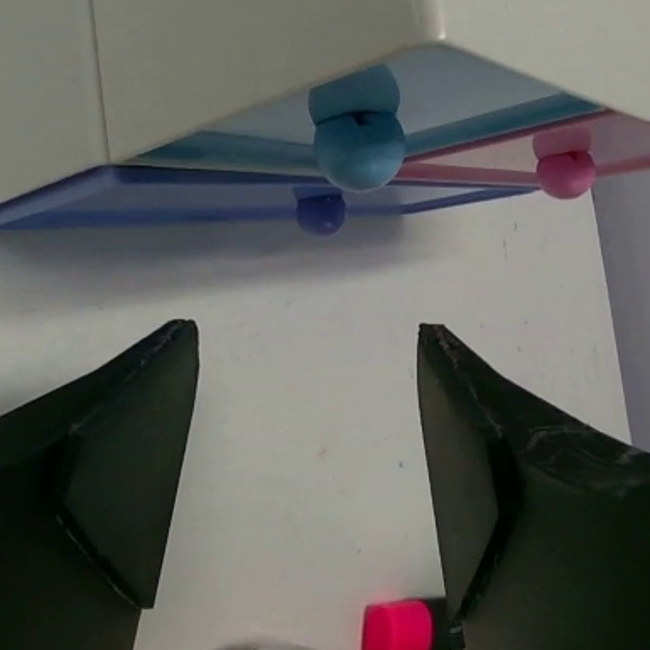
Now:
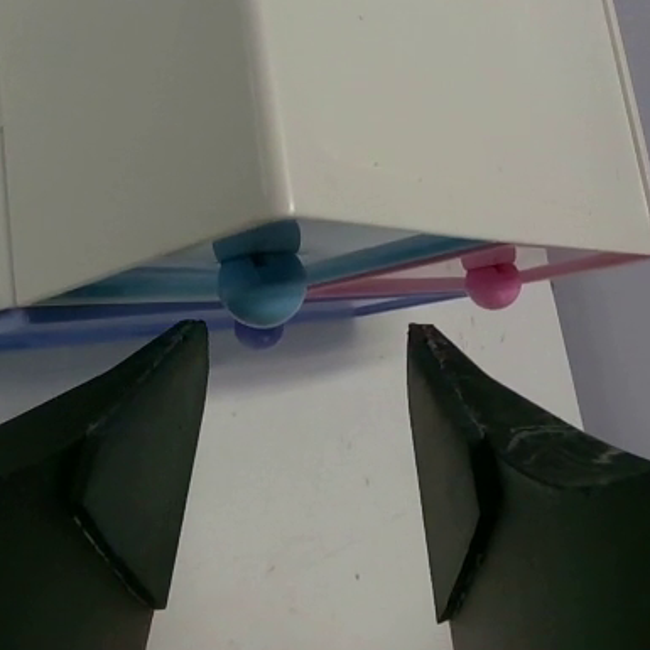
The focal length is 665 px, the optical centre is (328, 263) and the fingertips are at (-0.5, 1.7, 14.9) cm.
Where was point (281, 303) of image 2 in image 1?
[381, 165]
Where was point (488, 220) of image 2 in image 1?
[603, 81]
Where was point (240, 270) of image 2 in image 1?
[341, 129]
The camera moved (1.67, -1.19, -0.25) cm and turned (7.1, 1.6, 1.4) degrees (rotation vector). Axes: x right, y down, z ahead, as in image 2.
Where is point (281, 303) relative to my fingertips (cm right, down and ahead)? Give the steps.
Match in image 1: (381, 165)
Lens distortion: small
With the camera's turn undone = (381, 165) rotated by (-7.1, -1.6, -1.4) degrees = (360, 247)
Disparity in x = 360 − 281 = 79 px
Pixels from centre = 360 − 328 = 32 px
Depth = (focal length × move right − pixels from centre × move ahead) / disparity = (665 × 1.67 − 32 × (-0.25)) / 79 = (1110.55 − (-8)) / 79 = 1118.55 / 79 = 14.2 cm
Right of the camera = (x − centre x) × depth / focal length = (281 − 328) × 14.2 / 665 = -1.0 cm
Down from the camera = (y − centre y) × depth / focal length = (303 − 263) × 14.2 / 665 = 0.9 cm
Offset = (right, down, depth) − fingertips = (-1.0, 0.9, 14.2) − (-0.5, 1.7, 14.9) = (-0.5, -0.8, -0.7) cm
Between the fingers? maybe
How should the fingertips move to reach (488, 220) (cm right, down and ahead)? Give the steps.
Match in image 1: (603, 81)
Lens distortion: small
With the camera's turn undone = (603, 81) rotated by (-7.1, -1.6, -1.4) degrees = (571, 162)
Disparity in x = 571 − 488 = 83 px
Pixels from centre = 571 − 328 = 243 px
Depth = (focal length × move right − pixels from centre × move ahead) / disparity = (665 × 1.67 − 243 × (-0.25)) / 83 = (1110.55 − (-60.75)) / 83 = 1171.3 / 83 = 14.1 cm
Right of the camera = (x − centre x) × depth / focal length = (488 − 328) × 14.1 / 665 = 3.4 cm
Down from the camera = (y − centre y) × depth / focal length = (220 − 263) × 14.1 / 665 = -0.9 cm
Offset = (right, down, depth) − fingertips = (3.4, -0.9, 14.1) − (-0.5, 1.7, 14.9) = (3.9, -2.6, -0.8) cm
Between the fingers? no
